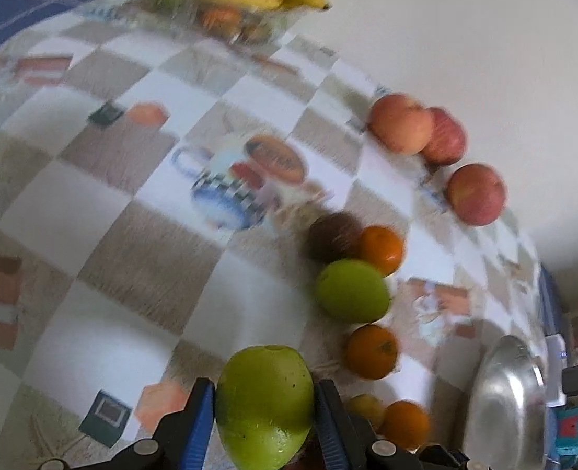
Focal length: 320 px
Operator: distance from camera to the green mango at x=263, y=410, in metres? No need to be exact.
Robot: It's 0.10 metres away.
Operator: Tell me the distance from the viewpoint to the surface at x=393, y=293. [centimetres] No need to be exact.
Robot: About 24 centimetres.
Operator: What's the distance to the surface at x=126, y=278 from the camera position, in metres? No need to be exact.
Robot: That's 0.15 metres.
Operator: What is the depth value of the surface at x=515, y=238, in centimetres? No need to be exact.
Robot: Roughly 44 centimetres.
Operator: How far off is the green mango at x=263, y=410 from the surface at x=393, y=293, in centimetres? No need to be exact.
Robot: They're about 17 centimetres apart.
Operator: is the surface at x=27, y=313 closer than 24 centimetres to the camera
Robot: yes
